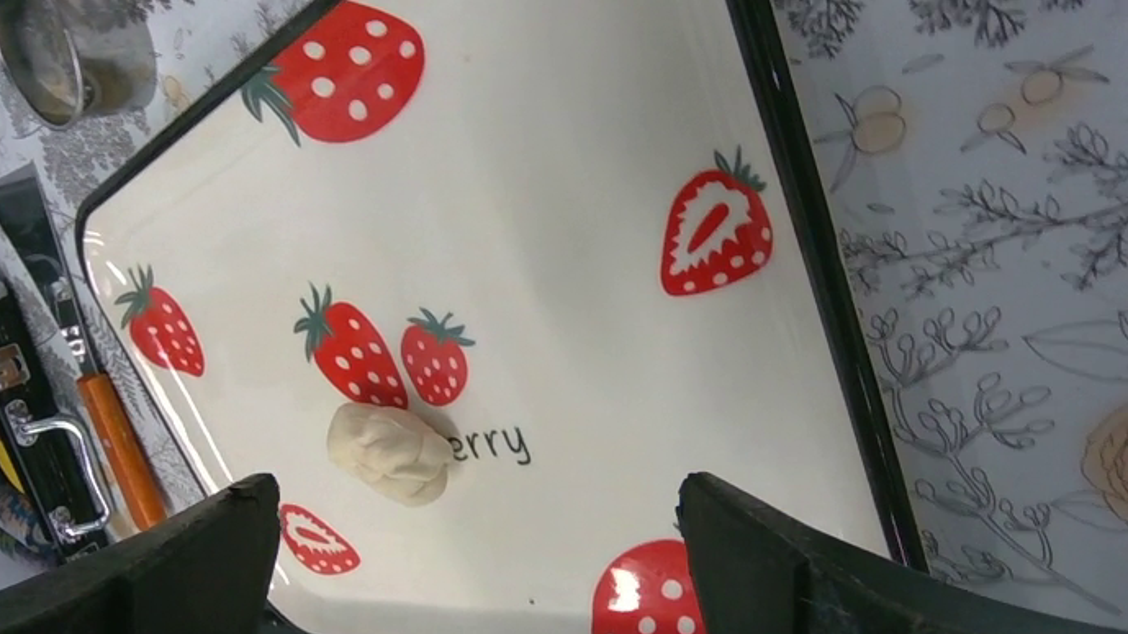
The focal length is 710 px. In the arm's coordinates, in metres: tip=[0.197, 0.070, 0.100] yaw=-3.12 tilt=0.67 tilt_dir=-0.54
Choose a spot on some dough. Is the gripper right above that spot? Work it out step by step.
Dough: at (387, 448)
Where the gripper would land: (653, 323)
Error right in the image ~ -0.092 m
Error up in the image ~ -0.068 m
Image right, in the arm's axes = (cos(yaw), sin(yaw)) = (cos(-3.12), sin(-3.12)) = (-1.000, -0.022)
Image up, in the arm's axes = (-sin(yaw), cos(yaw)) = (0.022, -1.000)
Move = error right * image right + error up * image up = -0.092 * (-1.000, -0.022) + (-0.068) * (0.022, -1.000) = (0.091, 0.070) m
Goal = tip + move = (0.197, 0.070) + (0.091, 0.070) = (0.288, 0.140) m
Length of the move = sqrt(0.091**2 + 0.070**2) = 0.115 m
Lined up (within 0.02 m)? 0.115 >= 0.02, so no
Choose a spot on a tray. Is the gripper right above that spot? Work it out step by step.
Tray: at (459, 226)
Where the gripper would land: (653, 323)
Error right in the image ~ -0.072 m
Error up in the image ~ 0.018 m
Image right, in the arm's axes = (cos(yaw), sin(yaw)) = (cos(-3.12), sin(-3.12)) = (-1.000, -0.022)
Image up, in the arm's axes = (-sin(yaw), cos(yaw)) = (0.022, -1.000)
Move = error right * image right + error up * image up = -0.072 * (-1.000, -0.022) + 0.018 * (0.022, -1.000) = (0.072, -0.016) m
Goal = tip + move = (0.197, 0.070) + (0.072, -0.016) = (0.269, 0.054) m
Length of the move = sqrt(0.072**2 + (-0.016)**2) = 0.074 m
Lined up (within 0.02 m)? 0.074 >= 0.02, so no
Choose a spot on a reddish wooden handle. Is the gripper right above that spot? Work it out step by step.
Reddish wooden handle: at (117, 436)
Where the gripper would land: (653, 323)
Error right in the image ~ -0.340 m
Error up in the image ~ -0.162 m
Image right, in the arm's axes = (cos(yaw), sin(yaw)) = (cos(-3.12), sin(-3.12)) = (-1.000, -0.022)
Image up, in the arm's axes = (-sin(yaw), cos(yaw)) = (0.022, -1.000)
Move = error right * image right + error up * image up = -0.340 * (-1.000, -0.022) + (-0.162) * (0.022, -1.000) = (0.336, 0.169) m
Goal = tip + move = (0.197, 0.070) + (0.336, 0.169) = (0.533, 0.239) m
Length of the move = sqrt(0.336**2 + 0.169**2) = 0.376 m
Lined up (within 0.02 m)? 0.376 >= 0.02, so no
